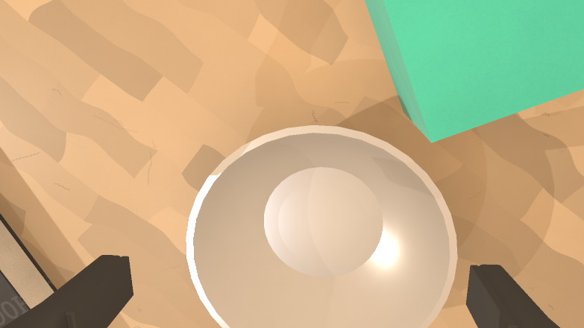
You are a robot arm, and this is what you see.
From the fingertips, how far forward (along the gripper axis) is the bowl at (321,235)?
Answer:
7.4 centimetres
the move, not forward, that aims the claw at the block?
Answer:
Right: 5.8 centimetres, up: 7.1 centimetres
Please state the horizontal and vertical adjustment that aligns the gripper's axis with point (1,156).
Answer:
Left: 15.9 centimetres, up: 1.5 centimetres
In this picture, point (517,97) is left of the gripper or right?
Answer:
Right
Which way should the end effector shift to line up with point (564,282), left or right?
Answer:
Right
need the TCP aimed at point (517,97), camera frame up or down?
Answer:
Up
20 centimetres forward along the gripper axis — would that still leave it short of point (1,156)?
Answer:
No
